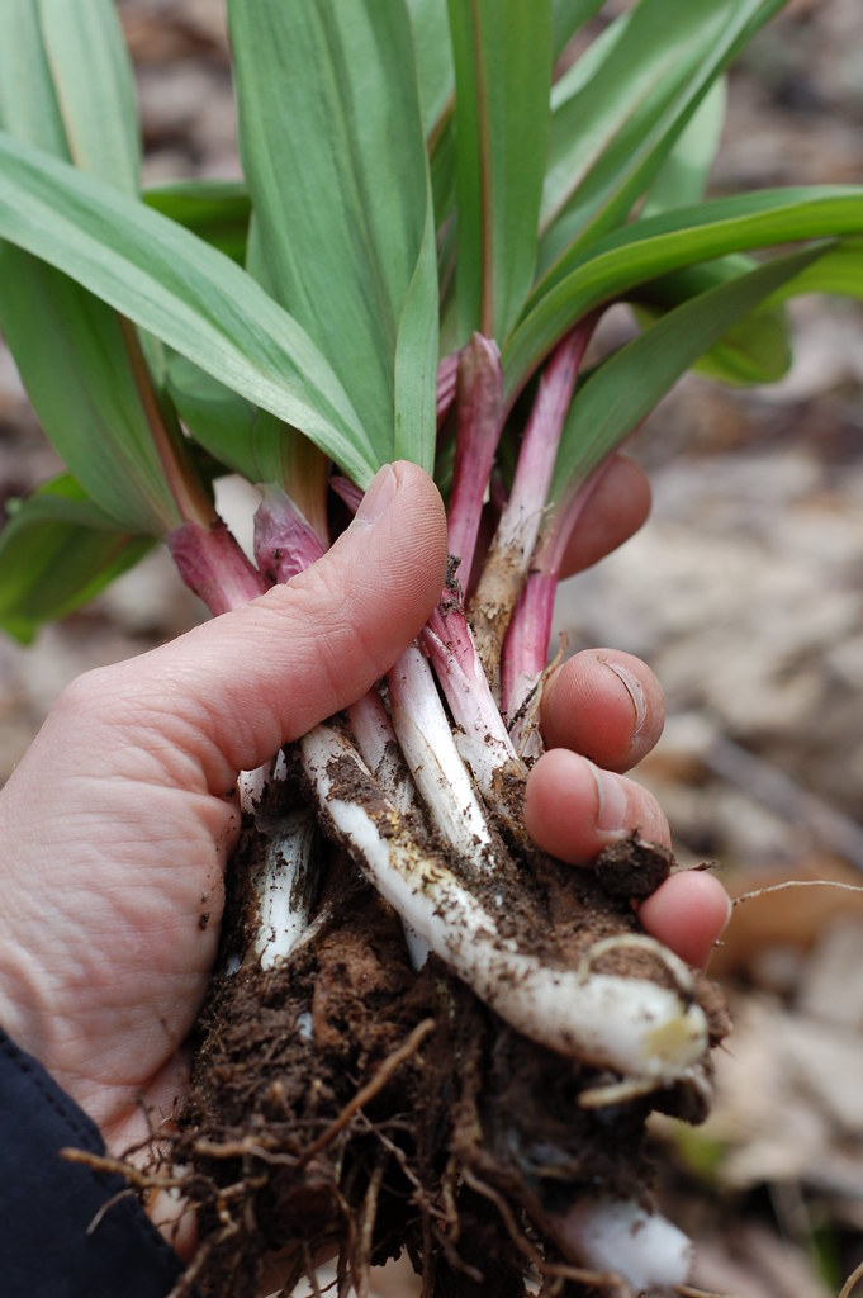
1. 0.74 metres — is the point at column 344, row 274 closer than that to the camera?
yes
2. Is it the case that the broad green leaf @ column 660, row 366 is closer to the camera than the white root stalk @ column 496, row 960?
no
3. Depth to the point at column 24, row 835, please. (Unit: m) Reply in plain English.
0.301 metres from the camera.
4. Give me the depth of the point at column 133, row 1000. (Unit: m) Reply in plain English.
The point at column 133, row 1000 sits about 0.298 metres away.
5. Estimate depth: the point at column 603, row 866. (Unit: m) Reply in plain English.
That's 0.283 metres.
